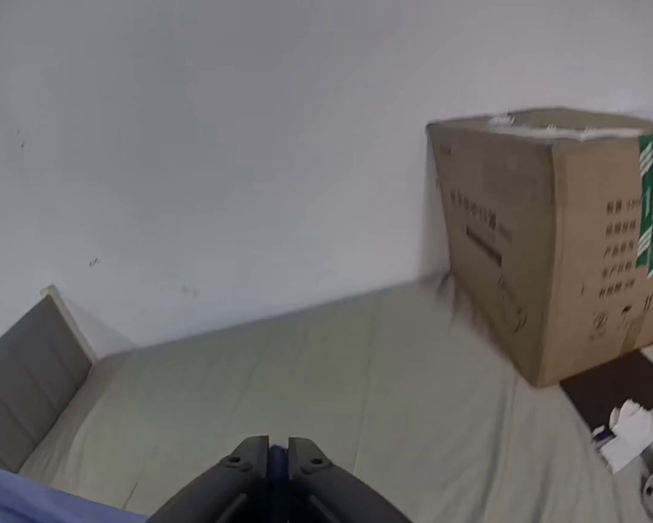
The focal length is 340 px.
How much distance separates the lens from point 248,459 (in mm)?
86

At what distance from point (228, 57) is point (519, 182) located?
839mm

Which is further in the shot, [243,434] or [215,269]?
[215,269]

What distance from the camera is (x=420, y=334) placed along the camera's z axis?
0.91 metres

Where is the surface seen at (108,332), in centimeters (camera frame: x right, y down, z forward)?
(-90.6, 28.4, 121.5)

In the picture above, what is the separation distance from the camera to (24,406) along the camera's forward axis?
2.529 ft

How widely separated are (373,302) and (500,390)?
21.01 inches

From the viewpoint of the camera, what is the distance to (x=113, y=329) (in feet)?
3.96

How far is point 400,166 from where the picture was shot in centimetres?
105.7

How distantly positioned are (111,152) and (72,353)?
82.7 centimetres

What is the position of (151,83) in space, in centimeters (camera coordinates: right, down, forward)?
(-51.7, -57.3, 89.2)

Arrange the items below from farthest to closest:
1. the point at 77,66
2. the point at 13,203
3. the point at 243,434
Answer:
the point at 13,203, the point at 77,66, the point at 243,434

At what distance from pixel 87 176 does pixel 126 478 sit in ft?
3.20

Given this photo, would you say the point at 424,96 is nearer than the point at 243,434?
No

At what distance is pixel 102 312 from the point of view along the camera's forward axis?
1.18 metres

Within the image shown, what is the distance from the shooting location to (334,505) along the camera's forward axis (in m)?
0.07

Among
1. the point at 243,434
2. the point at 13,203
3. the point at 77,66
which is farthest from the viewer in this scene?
the point at 13,203

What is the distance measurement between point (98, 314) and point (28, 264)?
0.39 meters

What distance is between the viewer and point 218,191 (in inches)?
41.35

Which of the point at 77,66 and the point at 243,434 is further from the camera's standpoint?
the point at 77,66

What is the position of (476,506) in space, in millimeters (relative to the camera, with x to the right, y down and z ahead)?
(268, 392, 443)

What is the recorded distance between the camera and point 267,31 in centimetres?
86.4

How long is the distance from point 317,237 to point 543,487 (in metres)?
0.93
